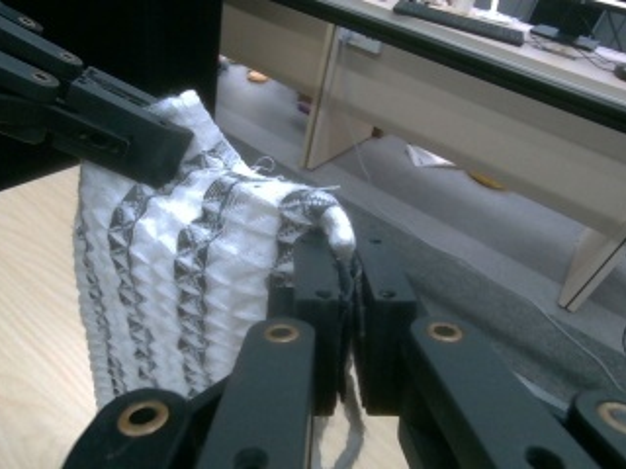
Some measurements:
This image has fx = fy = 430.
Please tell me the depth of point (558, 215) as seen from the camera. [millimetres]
2127
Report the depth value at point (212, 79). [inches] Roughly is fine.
63
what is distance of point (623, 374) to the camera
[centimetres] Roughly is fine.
141
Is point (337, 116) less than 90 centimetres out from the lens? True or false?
False
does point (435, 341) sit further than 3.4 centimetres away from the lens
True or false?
True
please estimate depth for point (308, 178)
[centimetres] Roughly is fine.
194
